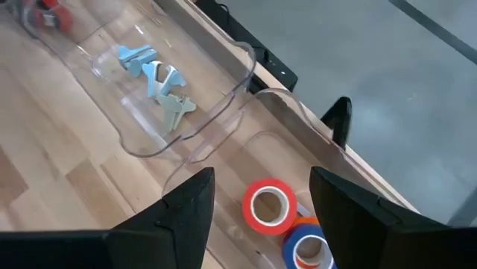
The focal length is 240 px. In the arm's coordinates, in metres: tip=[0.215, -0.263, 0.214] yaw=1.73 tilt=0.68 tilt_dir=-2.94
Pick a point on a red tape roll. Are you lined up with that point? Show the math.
Red tape roll: at (269, 203)
Going straight down, the gripper lands at: (256, 199)
Offset right in the image ≈ 0.018 m
Offset up in the image ≈ -0.002 m
Image right, in the arm's axes = (cos(yaw), sin(yaw)) = (cos(1.73), sin(1.73)) = (-0.159, 0.987)
Image up, in the arm's axes = (-sin(yaw), cos(yaw)) = (-0.987, -0.159)
Move = offset right × image right + offset up × image up = 0.018 × (-0.159, 0.987) + (-0.002) × (-0.987, -0.159) = (-0.001, 0.018) m
Goal = tip + move = (0.215, -0.263) + (-0.001, 0.018) = (0.214, -0.245) m
Length of the move = √((-0.001)² + 0.018²) = 0.018 m
Lined up (within 0.02 m)? 0.018 < 0.02, so yes
